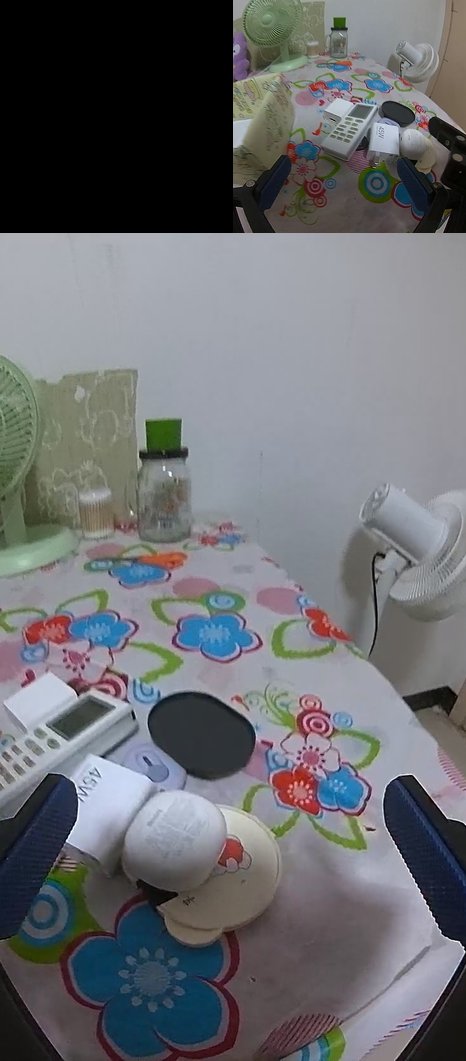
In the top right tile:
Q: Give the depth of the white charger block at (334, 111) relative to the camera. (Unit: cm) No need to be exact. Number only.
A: 23
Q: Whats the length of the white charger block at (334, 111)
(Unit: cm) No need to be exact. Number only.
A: 5
